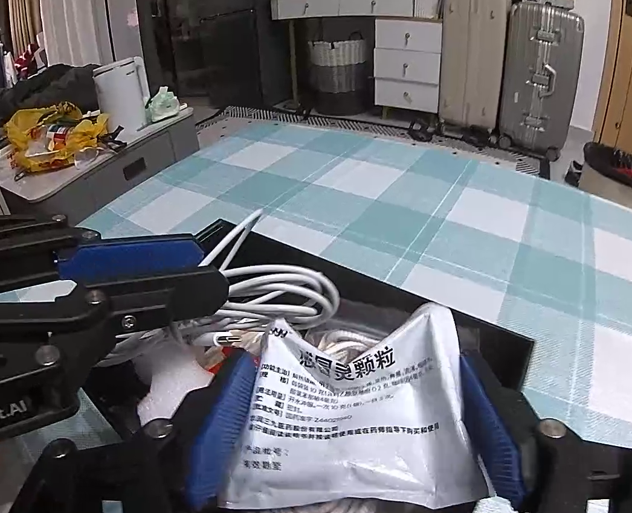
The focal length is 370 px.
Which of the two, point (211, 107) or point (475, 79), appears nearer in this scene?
point (475, 79)

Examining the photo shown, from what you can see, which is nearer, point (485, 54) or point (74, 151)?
point (74, 151)

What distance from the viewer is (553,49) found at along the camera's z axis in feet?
3.795

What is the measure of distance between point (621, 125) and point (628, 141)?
0.355 feet

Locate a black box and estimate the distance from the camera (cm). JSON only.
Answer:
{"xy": [493, 346], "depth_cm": 13.4}

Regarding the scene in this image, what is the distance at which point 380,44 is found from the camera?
162.4 centimetres

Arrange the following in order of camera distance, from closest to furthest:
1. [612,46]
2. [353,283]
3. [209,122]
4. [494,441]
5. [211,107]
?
[494,441], [353,283], [612,46], [209,122], [211,107]

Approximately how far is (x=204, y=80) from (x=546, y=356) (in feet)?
8.724

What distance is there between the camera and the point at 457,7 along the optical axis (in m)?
1.303

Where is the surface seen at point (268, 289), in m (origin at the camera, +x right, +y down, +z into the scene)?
(-0.020, 0.014, 0.153)

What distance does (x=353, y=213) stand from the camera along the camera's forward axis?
342 mm

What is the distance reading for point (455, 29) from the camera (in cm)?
137.2

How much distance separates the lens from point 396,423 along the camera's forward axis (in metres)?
0.095

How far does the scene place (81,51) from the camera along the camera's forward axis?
2.559m

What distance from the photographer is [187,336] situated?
0.485 ft

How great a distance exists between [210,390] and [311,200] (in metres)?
0.293

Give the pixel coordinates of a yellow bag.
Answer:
(47, 135)

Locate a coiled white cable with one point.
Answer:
(289, 299)

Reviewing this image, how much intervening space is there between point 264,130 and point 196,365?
1.551 ft

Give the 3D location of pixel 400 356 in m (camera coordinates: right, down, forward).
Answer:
(0.026, 0.031, 0.109)
